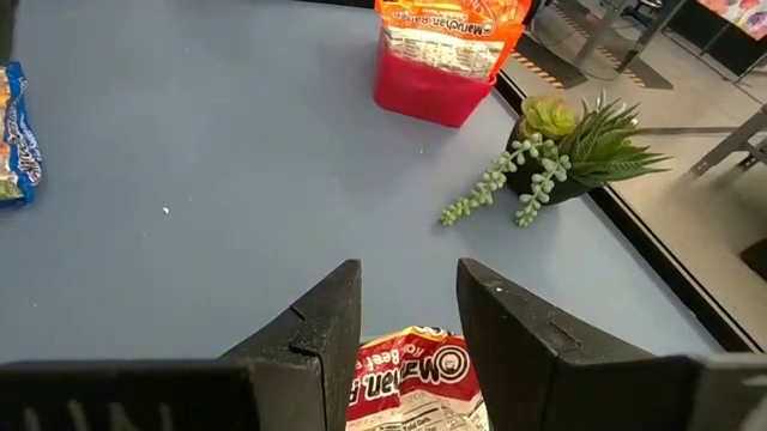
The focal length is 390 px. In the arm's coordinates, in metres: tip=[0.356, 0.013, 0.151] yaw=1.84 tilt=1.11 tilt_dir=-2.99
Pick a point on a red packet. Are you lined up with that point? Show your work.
Red packet: pixel (412, 383)
Spot straight below the gripper: (374, 356)
Offset right in the image ≈ 0.020 m
Offset up in the image ≈ -0.003 m
Image right, in the arm's axes = (cos(yaw), sin(yaw)) = (cos(1.84), sin(1.84)) = (-0.266, 0.964)
Image up, in the arm's axes = (-sin(yaw), cos(yaw)) = (-0.964, -0.266)
Move = offset right · image right + offset up · image up = 0.020 · (-0.266, 0.964) + (-0.003) · (-0.964, -0.266) = (-0.002, 0.020) m
Goal = tip + move = (0.356, 0.013) + (-0.002, 0.020) = (0.354, 0.033) m
Length of the move = √((-0.002)² + 0.020²) = 0.02010 m
Lined up (within 0.02 m)? 0.02010 ≥ 0.02, so no
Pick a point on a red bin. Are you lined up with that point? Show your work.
Red bin: pixel (434, 87)
Spot straight below the gripper: (374, 356)
Offset right in the image ≈ 0.074 m
Offset up in the image ≈ 0.318 m
Image right, in the arm's axes = (cos(yaw), sin(yaw)) = (cos(1.84), sin(1.84)) = (-0.266, 0.964)
Image up, in the arm's axes = (-sin(yaw), cos(yaw)) = (-0.964, -0.266)
Move = offset right · image right + offset up · image up = 0.074 · (-0.266, 0.964) + 0.318 · (-0.964, -0.266) = (-0.326, -0.013) m
Goal = tip + move = (0.356, 0.013) + (-0.326, -0.013) = (0.030, 0.000) m
Length of the move = √((-0.326)² + (-0.013)²) = 0.326 m
Lined up (within 0.02 m)? 0.326 ≥ 0.02, so no
